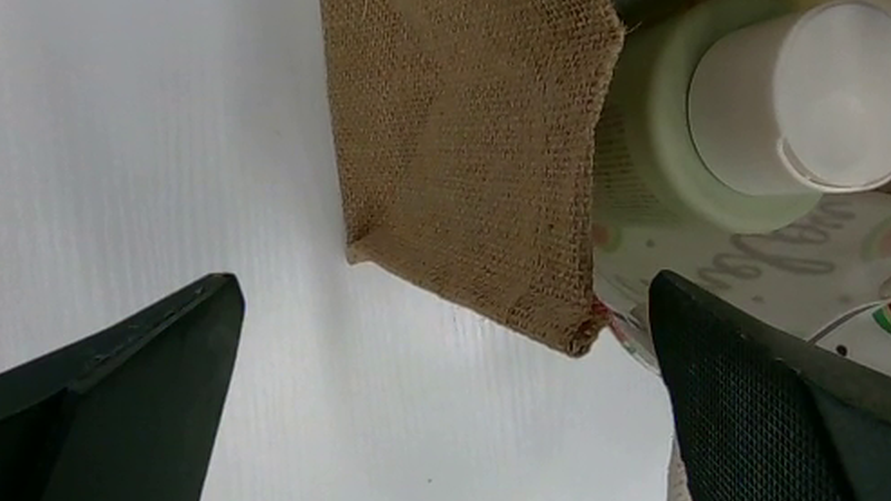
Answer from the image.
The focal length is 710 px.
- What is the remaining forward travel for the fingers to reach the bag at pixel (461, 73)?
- 7.5 cm.
